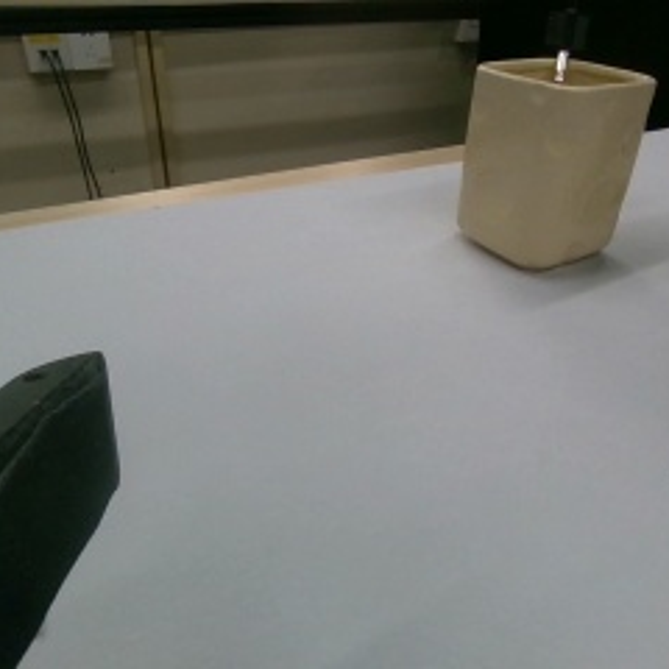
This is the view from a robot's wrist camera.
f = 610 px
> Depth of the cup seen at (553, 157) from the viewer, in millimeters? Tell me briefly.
Looking through the camera, the cup seen at (553, 157) is about 322 mm away.
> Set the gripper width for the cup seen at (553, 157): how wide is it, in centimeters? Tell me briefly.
The span of the cup seen at (553, 157) from edge to edge is 10 cm.
